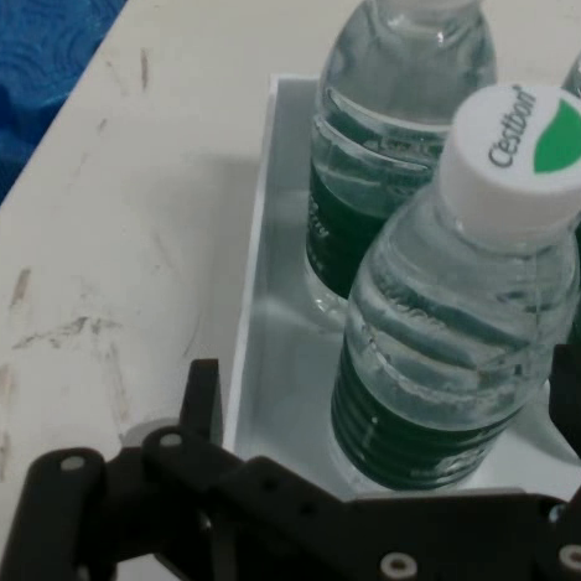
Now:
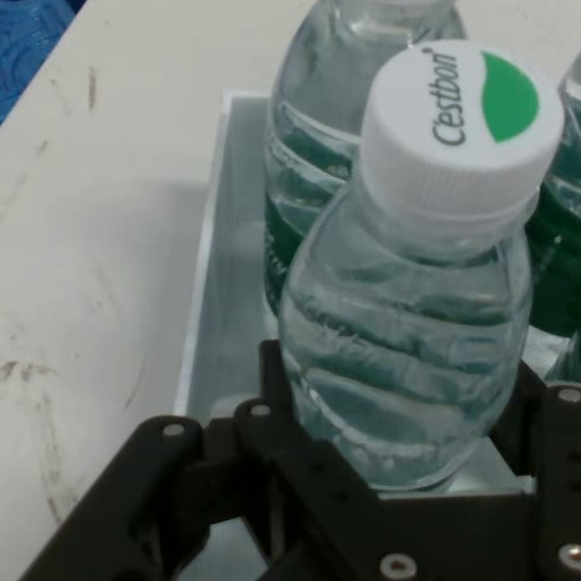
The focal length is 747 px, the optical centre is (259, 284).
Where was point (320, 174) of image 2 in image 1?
[359, 149]
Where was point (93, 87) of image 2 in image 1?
[145, 68]
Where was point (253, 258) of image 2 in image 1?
[295, 224]
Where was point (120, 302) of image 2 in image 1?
[176, 265]
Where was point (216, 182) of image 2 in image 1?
[265, 157]
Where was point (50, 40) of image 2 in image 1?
[102, 22]
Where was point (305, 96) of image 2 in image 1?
[348, 82]
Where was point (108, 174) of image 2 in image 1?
[161, 149]
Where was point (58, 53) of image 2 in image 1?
[112, 37]
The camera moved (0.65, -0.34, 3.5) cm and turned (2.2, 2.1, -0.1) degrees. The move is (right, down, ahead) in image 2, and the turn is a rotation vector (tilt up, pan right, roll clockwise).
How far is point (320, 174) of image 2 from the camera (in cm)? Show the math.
Match in image 1: (359, 149)
Lens distortion: small
Corrected for the turn = (359, 149) rotated by (-2.2, -2.1, 0.1) degrees = (331, 179)
Parallax in x = 331 - 320 = 11 px
Pixels from centre = 331 - 259 = 72 px
Depth = (focal length * move right - pixels from centre * move ahead) / parallax = (747 * 0.65 - 72 * 3.5) / 11 = (485.55 - 252) / 11 = 233.55 / 11 = 21.2 cm
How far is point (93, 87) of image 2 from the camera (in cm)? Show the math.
Match in image 1: (145, 68)
Lens distortion: small
Corrected for the turn = (145, 68) rotated by (-2.2, -2.1, 0.1) degrees = (118, 97)
Parallax in x = 118 - 93 = 25 px
Pixels from centre = 118 - 259 = -141 px
Depth = (focal length * move right - pixels from centre * move ahead) / parallax = (747 * 0.65 - (-141) * 3.5) / 25 = (485.55 - (-493.5)) / 25 = 979.05 / 25 = 39.2 cm
